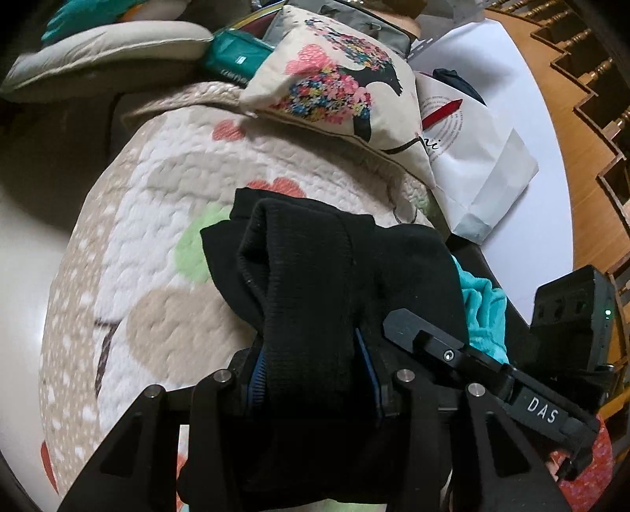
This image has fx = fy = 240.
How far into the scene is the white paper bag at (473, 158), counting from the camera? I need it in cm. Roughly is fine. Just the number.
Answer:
45
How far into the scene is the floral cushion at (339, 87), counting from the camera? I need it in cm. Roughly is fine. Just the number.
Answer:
28
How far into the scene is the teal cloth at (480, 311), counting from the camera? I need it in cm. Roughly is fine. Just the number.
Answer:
41
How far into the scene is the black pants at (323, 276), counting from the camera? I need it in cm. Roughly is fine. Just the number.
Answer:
10
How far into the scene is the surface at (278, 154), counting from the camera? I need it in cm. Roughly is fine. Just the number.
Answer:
32
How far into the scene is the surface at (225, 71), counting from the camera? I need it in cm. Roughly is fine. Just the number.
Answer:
28
